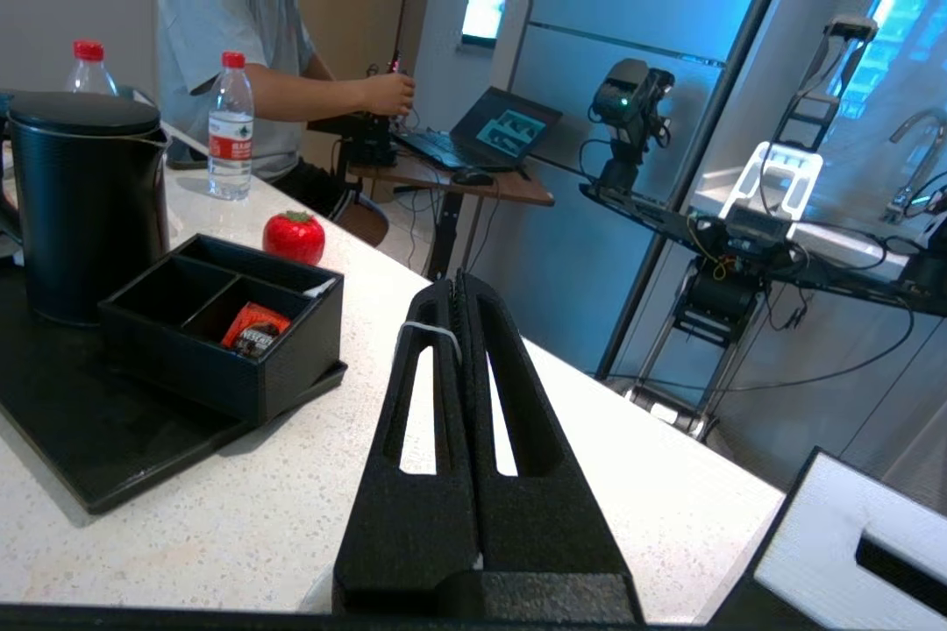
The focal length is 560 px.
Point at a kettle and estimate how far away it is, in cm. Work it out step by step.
Position in the image: (89, 230)
Edge pixels: (65, 322), (68, 93)
Size in pixels = sqrt((68 - 65)^2 + (322 - 93)^2) = 229 px
Actual size ≈ 20.6 cm
Distance from the camera = focal length * actual size / size in pixels = 560 * 20.6 / 229 = 50.4 cm
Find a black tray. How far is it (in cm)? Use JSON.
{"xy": [116, 432], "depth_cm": 42.2}
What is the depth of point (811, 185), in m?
1.162
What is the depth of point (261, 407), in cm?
42.3
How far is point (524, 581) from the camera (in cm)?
6.4
